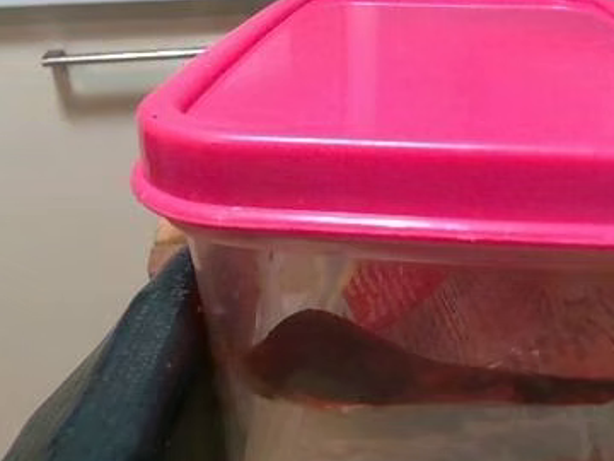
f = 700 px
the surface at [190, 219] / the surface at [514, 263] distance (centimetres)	2.8
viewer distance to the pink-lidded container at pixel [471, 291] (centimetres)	6.3
